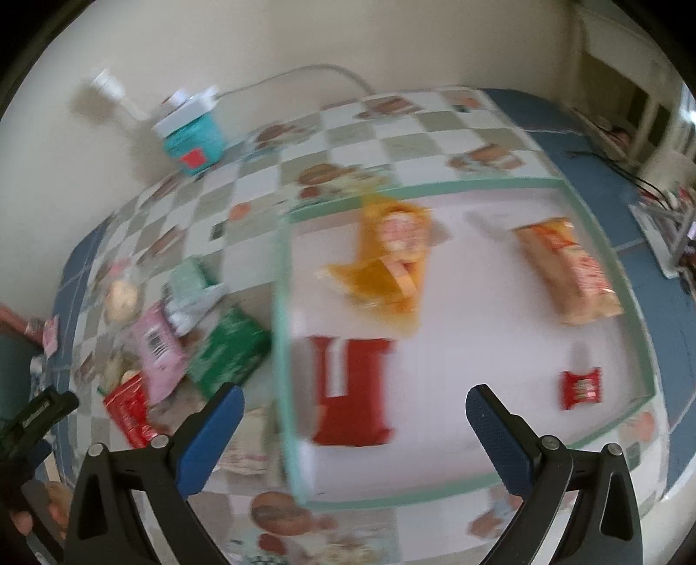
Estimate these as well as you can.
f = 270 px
### The surface at x=174, y=137 or the yellow-orange bag @ x=387, y=257: which one is farther away from the camera?
(a) the surface at x=174, y=137
(b) the yellow-orange bag @ x=387, y=257
(a) the surface at x=174, y=137

### The pale orange bag @ x=570, y=270 or the white tray @ x=457, y=278: which one is farther away from the camera?
(a) the pale orange bag
(b) the white tray
(b) the white tray

### The surface at x=454, y=127 or the surface at x=417, y=465: which one is farther away from the camera?
(a) the surface at x=454, y=127
(b) the surface at x=417, y=465
(a) the surface at x=454, y=127

### The surface at x=268, y=478 or the surface at x=439, y=208: which one is farther away from the camera?
(a) the surface at x=439, y=208
(b) the surface at x=268, y=478
(a) the surface at x=439, y=208

### Tell me the distance from the viewpoint to the surface at x=480, y=120.
(a) 29 centimeters
(b) 62 centimeters
(a) 29 centimeters

